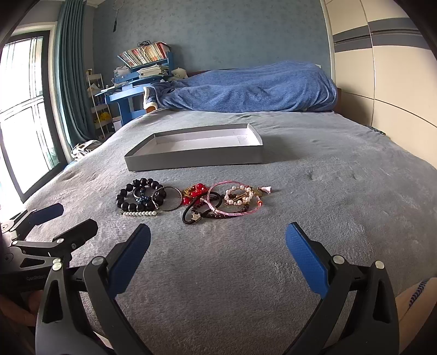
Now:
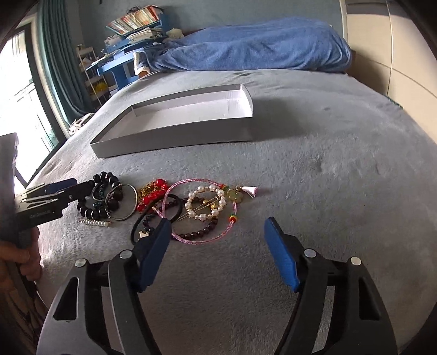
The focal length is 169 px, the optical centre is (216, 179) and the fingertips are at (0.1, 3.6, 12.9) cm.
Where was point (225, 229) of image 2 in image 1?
[256, 209]
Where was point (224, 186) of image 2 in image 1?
[249, 186]
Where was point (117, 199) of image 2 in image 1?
[161, 197]
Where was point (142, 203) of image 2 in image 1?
[188, 198]
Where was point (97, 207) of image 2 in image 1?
[142, 202]
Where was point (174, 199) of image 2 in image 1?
[214, 195]
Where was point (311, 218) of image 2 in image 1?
[309, 202]
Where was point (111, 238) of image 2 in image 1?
[161, 222]
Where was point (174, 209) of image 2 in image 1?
[215, 201]
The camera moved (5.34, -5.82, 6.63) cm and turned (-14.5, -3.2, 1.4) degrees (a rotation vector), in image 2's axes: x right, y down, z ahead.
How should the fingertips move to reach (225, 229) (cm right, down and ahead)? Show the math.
Same point in image 1: (256, 209)
Lens distortion: small
With the camera's turn undone = (256, 209) rotated by (14.5, 3.2, -1.4) degrees = (266, 165)
Parallax in y = 165 - 229 = -64 px
Pixels from centre = 165 - 179 = -14 px
Depth = (focal length * move down - pixels from centre * move ahead) / parallax = (169 * (-5.82) - (-14) * 6.63) / (-64) = (-983.58 - (-92.82)) / (-64) = -890.76 / (-64) = 13.9 cm
Right of the camera ~ 0.8 cm
Down from the camera ~ 4.3 cm
Offset = (right, down, depth) - fingertips = (0.8, 4.3, 13.9) - (0.1, 3.6, 12.9) = (0.7, 0.7, 1.0) cm
If I closed now, would that point be between the fingertips? maybe
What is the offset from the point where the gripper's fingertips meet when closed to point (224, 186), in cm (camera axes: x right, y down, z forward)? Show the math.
Same point in image 1: (249, 186)
Lens distortion: small
With the camera's turn undone = (249, 186) rotated by (14.5, 3.2, -1.4) degrees = (259, 142)
Parallax in y = 142 - 186 = -44 px
Pixels from centre = 142 - 179 = -37 px
Depth = (focal length * move down - pixels from centre * move ahead) / parallax = (169 * (-5.82) - (-37) * 6.63) / (-44) = (-983.58 - (-245.31)) / (-44) = -738.27 / (-44) = 16.8 cm
Right of the camera = (x - centre x) * depth / focal length = (224 - 216) * 16.8 / 169 = 0.8 cm
Down from the camera = (y - centre y) * depth / focal length = (186 - 179) * 16.8 / 169 = 0.7 cm
Offset = (right, down, depth) - fingertips = (0.8, 0.7, 16.8) - (0.1, 3.6, 12.9) = (0.7, -2.9, 3.9) cm
If I closed now, would that point be between the fingertips? no
